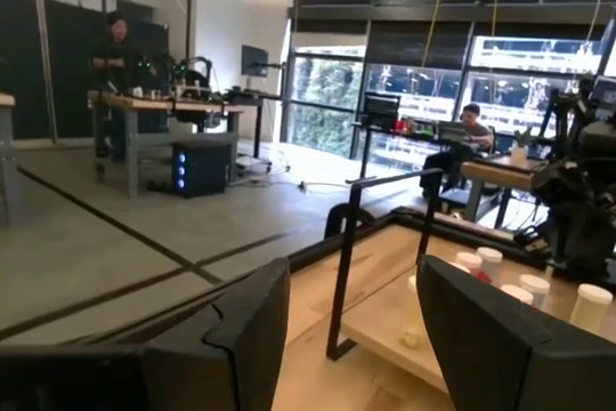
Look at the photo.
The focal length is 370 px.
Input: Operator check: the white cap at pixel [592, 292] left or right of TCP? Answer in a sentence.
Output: Relative to the end effector, the white cap at pixel [592, 292] falls on the right.
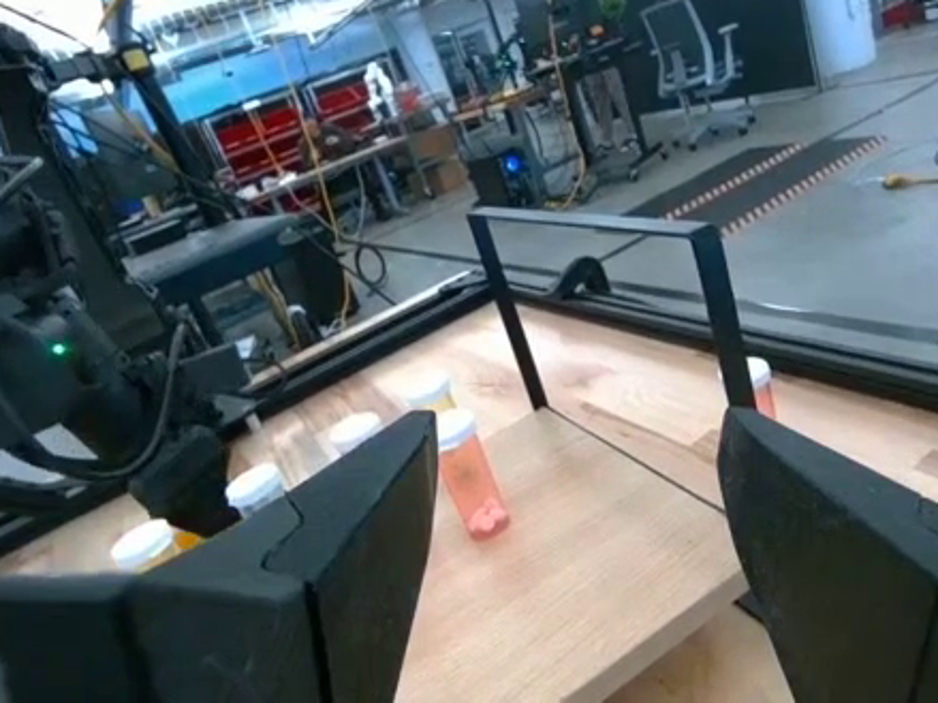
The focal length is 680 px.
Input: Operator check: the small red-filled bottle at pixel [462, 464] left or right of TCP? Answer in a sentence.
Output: Relative to the end effector, the small red-filled bottle at pixel [462, 464] falls on the left.
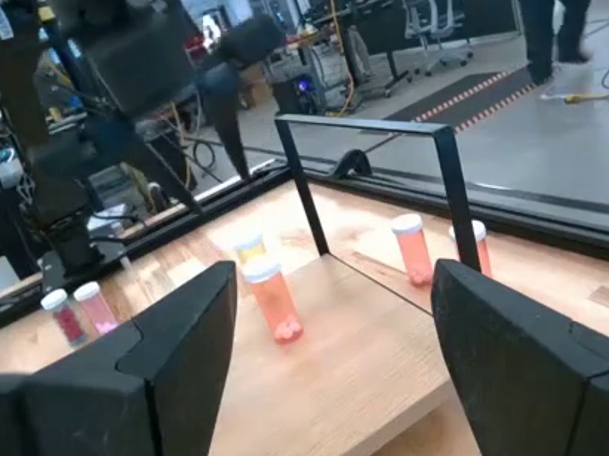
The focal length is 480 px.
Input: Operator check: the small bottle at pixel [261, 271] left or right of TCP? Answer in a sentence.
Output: Relative to the end effector, the small bottle at pixel [261, 271] falls on the left.
